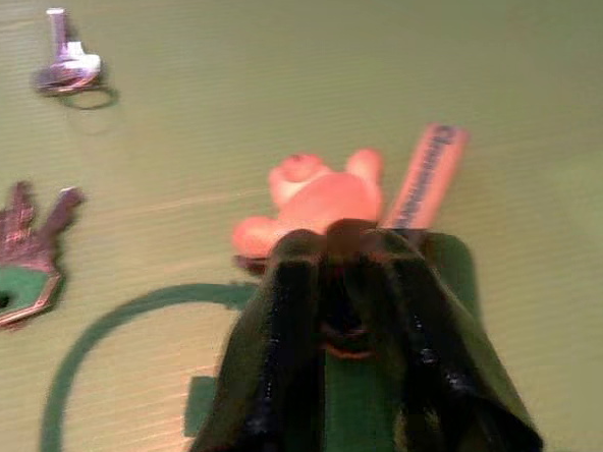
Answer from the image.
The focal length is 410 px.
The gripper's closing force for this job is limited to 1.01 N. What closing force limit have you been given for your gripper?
1.01 N
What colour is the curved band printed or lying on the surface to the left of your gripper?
The curved band is dark green.
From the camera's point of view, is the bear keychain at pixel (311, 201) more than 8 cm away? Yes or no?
yes
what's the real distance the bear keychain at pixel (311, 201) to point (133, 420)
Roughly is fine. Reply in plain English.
Roughly 7 cm.
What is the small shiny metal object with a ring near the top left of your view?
A key on a ring
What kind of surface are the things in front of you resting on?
They are resting on a flat, pale green surface with faint lines across it.
